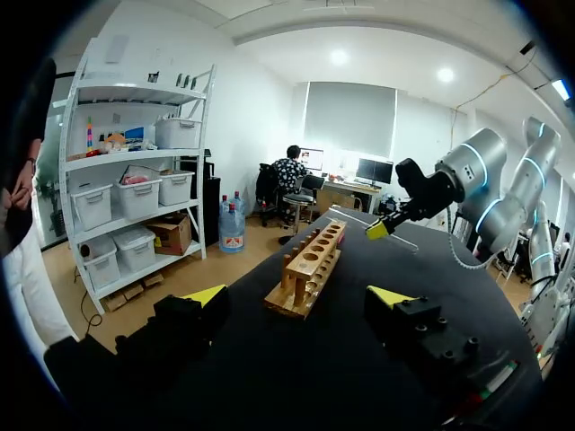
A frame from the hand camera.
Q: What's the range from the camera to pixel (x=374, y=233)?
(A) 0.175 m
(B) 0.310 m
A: (B)
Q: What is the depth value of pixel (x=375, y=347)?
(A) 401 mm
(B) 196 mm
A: (B)
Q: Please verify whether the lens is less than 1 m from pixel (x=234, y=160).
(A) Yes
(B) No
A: (B)
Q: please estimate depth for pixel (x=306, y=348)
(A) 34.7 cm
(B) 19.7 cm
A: (B)
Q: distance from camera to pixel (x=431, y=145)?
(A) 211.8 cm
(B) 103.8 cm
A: (A)
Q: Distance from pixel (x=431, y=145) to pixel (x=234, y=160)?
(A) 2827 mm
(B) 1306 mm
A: (A)
